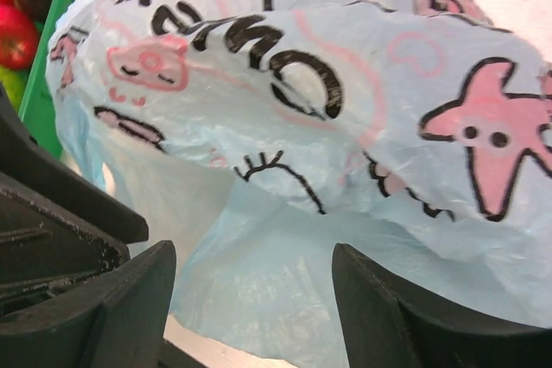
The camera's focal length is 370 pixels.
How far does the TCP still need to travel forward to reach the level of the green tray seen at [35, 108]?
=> 25.0 cm
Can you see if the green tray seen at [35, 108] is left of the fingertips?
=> Yes
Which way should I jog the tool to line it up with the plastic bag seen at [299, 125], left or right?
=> Right
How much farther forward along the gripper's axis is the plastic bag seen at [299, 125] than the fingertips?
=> 3.7 cm
